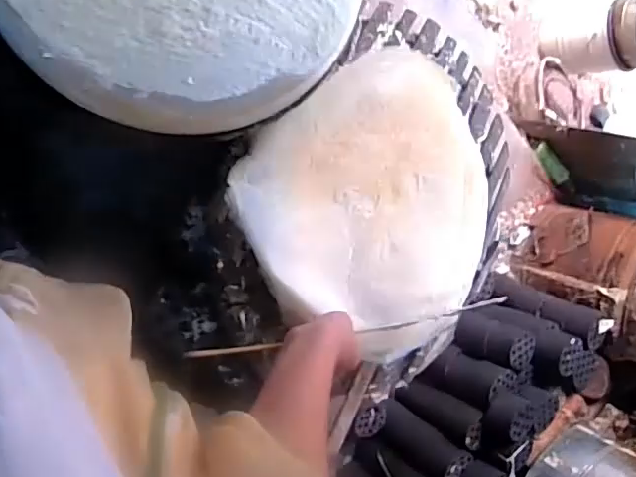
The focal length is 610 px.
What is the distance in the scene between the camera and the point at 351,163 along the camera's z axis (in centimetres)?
69.4

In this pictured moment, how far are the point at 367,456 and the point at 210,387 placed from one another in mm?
918

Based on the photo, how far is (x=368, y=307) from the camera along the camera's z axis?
2.501 ft

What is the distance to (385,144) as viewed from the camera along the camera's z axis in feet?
2.334

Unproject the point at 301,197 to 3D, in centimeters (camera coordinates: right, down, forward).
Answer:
(-1.8, -4.4, 67.3)

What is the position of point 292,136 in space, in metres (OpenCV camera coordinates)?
(-0.026, -0.106, 0.634)

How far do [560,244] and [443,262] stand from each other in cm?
94.9

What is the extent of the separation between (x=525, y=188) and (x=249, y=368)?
134.5 cm

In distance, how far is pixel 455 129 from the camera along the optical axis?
78.1cm

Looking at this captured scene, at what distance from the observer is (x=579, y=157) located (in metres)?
1.755

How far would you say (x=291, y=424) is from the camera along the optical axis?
484 millimetres

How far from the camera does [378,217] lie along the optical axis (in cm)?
74.3

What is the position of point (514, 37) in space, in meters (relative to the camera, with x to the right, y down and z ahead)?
(0.789, -0.715, 2.175)

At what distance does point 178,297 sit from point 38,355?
428 mm

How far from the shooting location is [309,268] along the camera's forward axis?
0.701 meters

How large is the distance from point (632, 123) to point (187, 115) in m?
2.455

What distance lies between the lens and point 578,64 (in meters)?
2.151

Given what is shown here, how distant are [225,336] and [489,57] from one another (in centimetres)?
156.9
